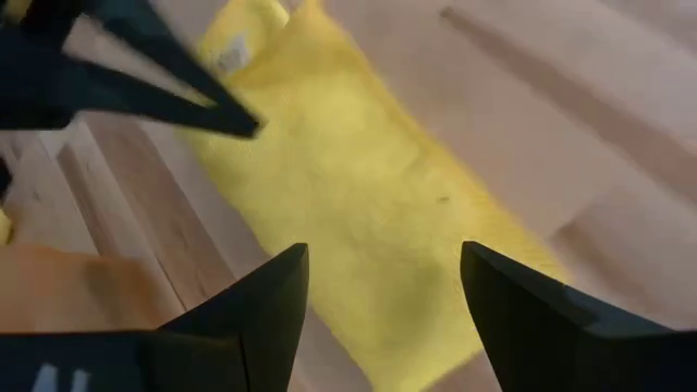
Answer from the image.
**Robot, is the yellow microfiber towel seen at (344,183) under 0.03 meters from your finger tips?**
no

